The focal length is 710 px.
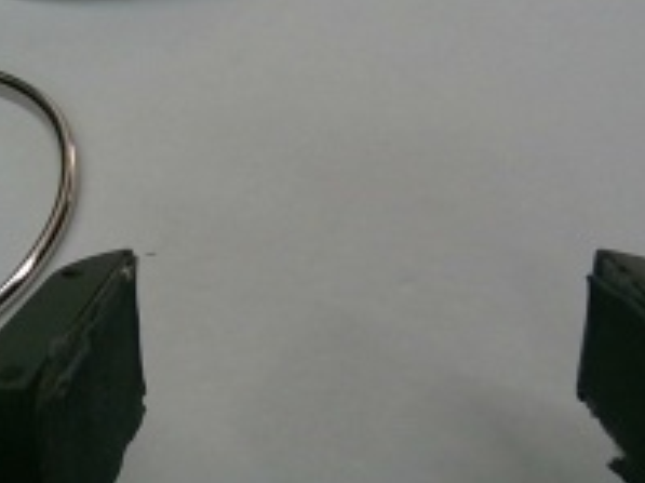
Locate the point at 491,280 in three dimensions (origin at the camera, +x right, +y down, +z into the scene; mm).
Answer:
(33, 8, 138)

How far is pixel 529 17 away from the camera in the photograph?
180 mm

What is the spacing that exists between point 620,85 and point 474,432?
0.093m

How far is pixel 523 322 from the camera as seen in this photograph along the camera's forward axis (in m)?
0.133

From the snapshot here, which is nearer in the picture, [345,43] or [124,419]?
[124,419]

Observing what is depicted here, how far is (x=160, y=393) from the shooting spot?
0.418 feet

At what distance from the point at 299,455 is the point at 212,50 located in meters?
0.106

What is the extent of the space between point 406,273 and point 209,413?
47 mm

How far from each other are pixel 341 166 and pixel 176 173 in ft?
0.120

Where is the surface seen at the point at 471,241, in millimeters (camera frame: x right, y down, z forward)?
(30, 0, 144)

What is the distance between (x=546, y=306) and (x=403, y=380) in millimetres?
32

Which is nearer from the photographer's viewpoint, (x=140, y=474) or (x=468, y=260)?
(x=140, y=474)

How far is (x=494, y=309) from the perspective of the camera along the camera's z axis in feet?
0.442

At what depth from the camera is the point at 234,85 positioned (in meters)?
0.171

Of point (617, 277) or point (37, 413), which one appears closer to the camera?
point (37, 413)

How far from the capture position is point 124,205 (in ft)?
0.498

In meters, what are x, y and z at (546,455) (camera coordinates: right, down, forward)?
(0.038, 0.036, 0.119)

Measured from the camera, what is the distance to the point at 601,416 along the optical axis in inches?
3.53

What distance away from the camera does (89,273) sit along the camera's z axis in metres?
0.086

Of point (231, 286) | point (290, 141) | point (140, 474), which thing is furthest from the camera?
point (290, 141)

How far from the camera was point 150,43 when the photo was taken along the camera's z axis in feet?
0.592

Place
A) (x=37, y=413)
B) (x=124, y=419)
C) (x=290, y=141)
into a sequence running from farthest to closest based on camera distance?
(x=290, y=141) → (x=124, y=419) → (x=37, y=413)

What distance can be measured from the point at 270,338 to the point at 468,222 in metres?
0.048
